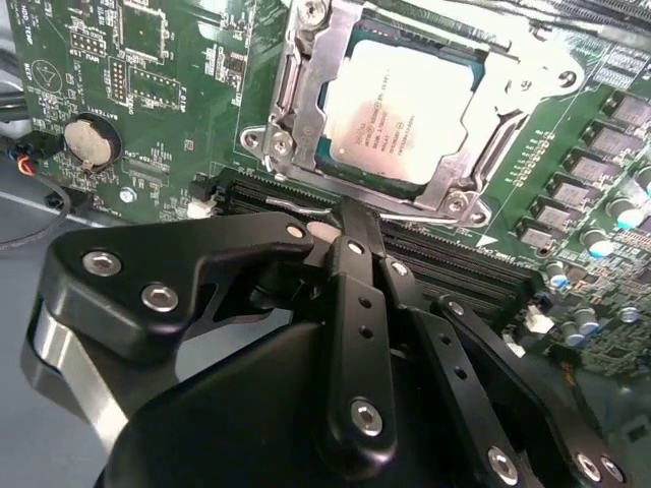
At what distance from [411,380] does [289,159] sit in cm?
9.8

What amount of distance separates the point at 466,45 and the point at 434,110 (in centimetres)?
2.1

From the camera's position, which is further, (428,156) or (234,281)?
(428,156)

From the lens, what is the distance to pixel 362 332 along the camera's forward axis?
0.09 m

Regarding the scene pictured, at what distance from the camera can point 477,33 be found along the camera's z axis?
12.3cm

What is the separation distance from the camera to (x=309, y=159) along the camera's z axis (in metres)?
0.15

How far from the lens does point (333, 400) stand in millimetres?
66

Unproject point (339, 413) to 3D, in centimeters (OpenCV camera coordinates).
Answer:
(0.2, 2.7, 6.3)

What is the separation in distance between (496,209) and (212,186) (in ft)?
0.37

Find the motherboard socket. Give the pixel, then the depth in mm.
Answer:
(306,113), 143 mm

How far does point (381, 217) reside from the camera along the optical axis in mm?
170

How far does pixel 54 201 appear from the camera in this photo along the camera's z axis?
0.620 feet

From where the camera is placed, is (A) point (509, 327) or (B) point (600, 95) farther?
(A) point (509, 327)

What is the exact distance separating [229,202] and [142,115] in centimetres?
4.9

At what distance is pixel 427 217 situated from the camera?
16.6cm

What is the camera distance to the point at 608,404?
0.628ft

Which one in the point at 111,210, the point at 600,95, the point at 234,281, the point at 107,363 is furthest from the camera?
the point at 111,210

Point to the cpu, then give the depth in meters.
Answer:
(397, 107), 0.135 meters

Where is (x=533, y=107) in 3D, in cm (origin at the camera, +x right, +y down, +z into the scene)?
(6.9, -4.4, 13.1)
